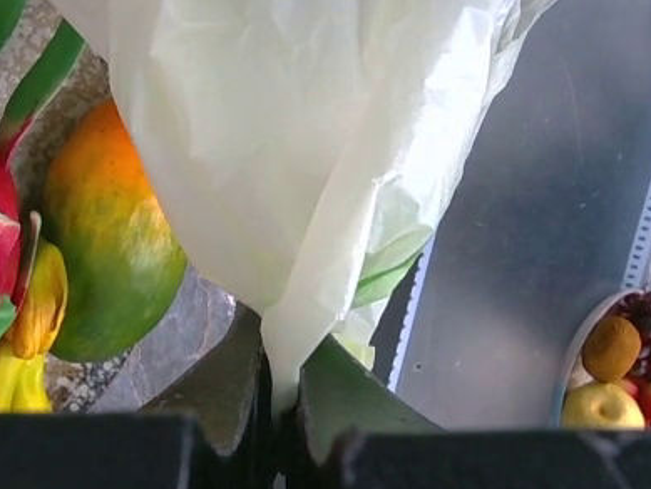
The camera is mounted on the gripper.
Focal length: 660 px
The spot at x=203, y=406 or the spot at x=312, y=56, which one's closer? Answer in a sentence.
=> Between the spot at x=312, y=56 and the spot at x=203, y=406, the one more in the foreground is the spot at x=203, y=406.
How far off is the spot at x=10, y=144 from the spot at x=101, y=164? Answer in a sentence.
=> The real-world distance between the spot at x=101, y=164 and the spot at x=10, y=144 is approximately 36 millimeters.
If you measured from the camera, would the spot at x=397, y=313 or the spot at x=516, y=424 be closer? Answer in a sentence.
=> Weighing the spot at x=397, y=313 against the spot at x=516, y=424 for camera distance, the nearer is the spot at x=397, y=313.
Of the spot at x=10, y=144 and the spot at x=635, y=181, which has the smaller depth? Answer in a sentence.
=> The spot at x=10, y=144 and the spot at x=635, y=181 differ in depth, and the closer of them is the spot at x=10, y=144.
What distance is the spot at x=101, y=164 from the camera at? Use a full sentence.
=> The distance between the camera and the spot at x=101, y=164 comes out to 250 millimeters.
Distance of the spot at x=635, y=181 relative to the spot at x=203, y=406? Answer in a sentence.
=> The Euclidean distance from the spot at x=203, y=406 to the spot at x=635, y=181 measures 692 millimeters.
